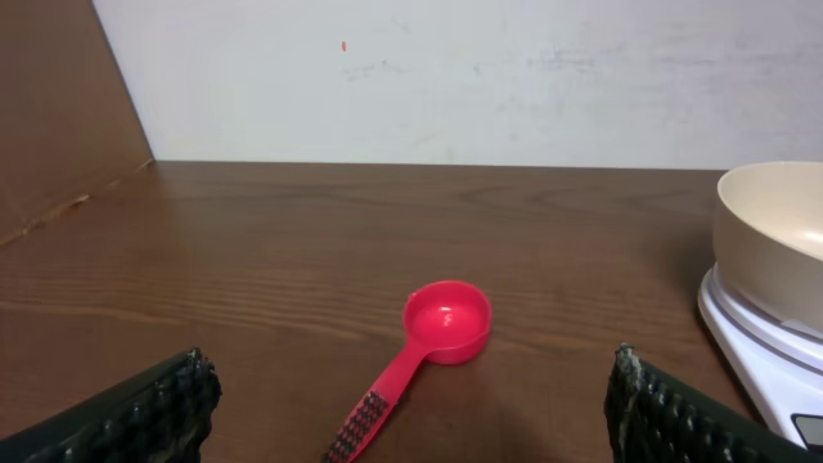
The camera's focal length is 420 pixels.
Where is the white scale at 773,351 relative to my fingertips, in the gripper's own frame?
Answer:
9.2 inches to the right, 4.5 inches down and 5.4 inches forward.
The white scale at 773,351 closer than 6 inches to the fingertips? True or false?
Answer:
False.
